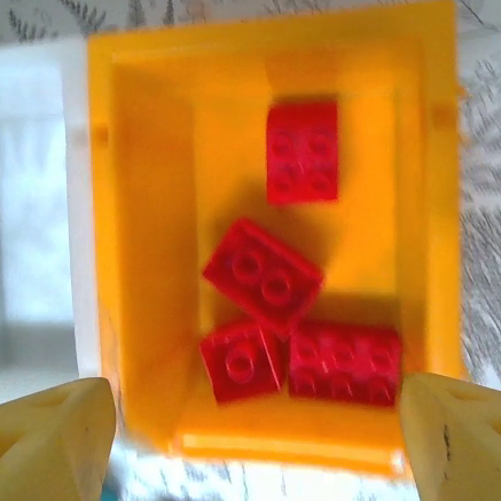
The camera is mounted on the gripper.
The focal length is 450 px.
**How far is the orange-yellow bin at <146, 202> displaced sideways from the gripper fingers? Answer in m. A rough figure will do.**
left 0.04

**What's the remaining forward stroke to the orange-yellow bin at <146, 202>? Answer in m. A rough figure will do. Just the number.**
0.09

